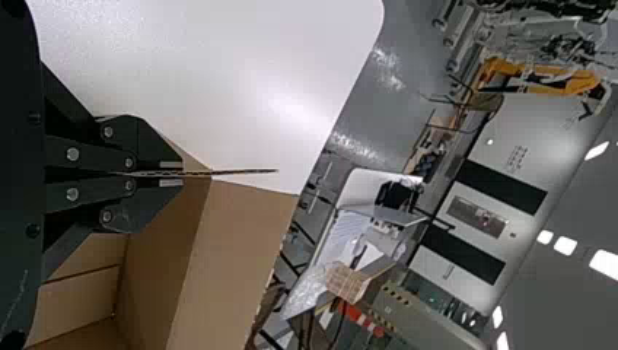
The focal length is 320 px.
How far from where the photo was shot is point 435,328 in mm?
6908

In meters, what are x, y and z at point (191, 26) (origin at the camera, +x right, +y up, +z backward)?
(-0.114, 0.143, -0.304)

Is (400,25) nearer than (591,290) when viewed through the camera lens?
Yes

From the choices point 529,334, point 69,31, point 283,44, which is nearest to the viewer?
point 69,31

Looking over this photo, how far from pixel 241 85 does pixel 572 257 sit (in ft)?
21.94

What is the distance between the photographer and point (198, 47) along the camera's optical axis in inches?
12.60

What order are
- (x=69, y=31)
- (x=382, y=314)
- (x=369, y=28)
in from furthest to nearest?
(x=382, y=314)
(x=369, y=28)
(x=69, y=31)

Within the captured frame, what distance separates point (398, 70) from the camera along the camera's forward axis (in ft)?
9.44

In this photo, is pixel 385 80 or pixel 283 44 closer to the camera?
pixel 283 44

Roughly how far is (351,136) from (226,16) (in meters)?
2.46

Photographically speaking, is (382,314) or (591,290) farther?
(382,314)

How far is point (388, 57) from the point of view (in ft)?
8.58

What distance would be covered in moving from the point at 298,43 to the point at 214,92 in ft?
0.46

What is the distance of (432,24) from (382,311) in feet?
21.35

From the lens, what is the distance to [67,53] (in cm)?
24.1

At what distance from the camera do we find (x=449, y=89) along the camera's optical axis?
4384 millimetres

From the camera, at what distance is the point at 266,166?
1.605 ft

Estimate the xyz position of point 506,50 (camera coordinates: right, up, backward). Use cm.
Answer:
(275.3, 172.8, -436.6)

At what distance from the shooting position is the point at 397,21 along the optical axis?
2444mm

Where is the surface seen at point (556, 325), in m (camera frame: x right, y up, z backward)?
(3.525, -2.177, -4.466)

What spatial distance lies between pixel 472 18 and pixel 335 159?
8.693ft

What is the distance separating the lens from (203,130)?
0.37 metres

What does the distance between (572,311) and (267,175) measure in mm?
5590
